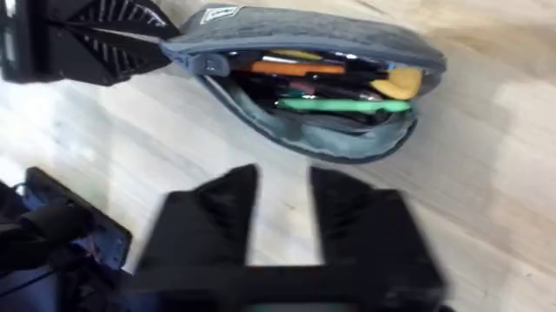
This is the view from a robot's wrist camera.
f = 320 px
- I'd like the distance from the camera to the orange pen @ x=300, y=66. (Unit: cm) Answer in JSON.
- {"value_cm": 25.8}
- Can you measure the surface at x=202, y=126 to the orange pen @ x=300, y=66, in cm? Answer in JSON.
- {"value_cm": 15.3}
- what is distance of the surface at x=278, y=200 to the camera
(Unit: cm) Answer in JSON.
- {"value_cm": 35.1}
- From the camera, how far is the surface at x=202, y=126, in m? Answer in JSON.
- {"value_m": 0.362}
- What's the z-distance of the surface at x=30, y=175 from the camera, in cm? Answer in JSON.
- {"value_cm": 47.6}
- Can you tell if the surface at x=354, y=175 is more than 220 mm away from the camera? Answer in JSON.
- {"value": true}
